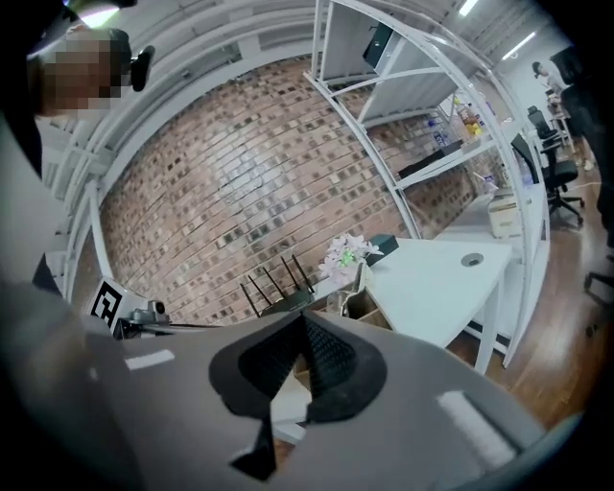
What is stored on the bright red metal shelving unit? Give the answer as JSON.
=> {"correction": "The shelving unit is white, not bright red", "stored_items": "assorted items, including some bottles"}
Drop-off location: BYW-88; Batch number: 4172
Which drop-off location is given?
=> The drop-off location given is BYW-88.
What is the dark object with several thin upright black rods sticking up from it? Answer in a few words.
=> Probably a Wi-Fi router
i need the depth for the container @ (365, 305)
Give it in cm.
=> 29
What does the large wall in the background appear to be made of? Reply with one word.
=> Brick
